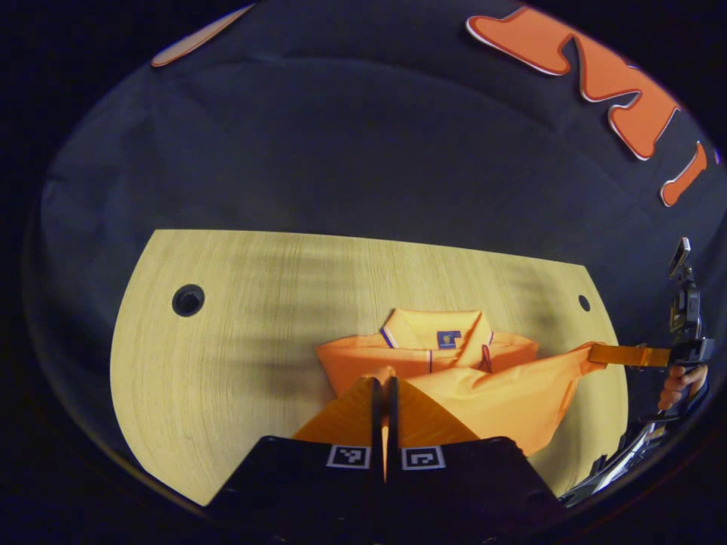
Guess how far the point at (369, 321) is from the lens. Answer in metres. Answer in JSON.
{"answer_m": 0.33}
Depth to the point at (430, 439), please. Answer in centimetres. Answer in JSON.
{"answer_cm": 7}
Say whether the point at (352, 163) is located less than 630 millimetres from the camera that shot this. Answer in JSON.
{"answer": true}
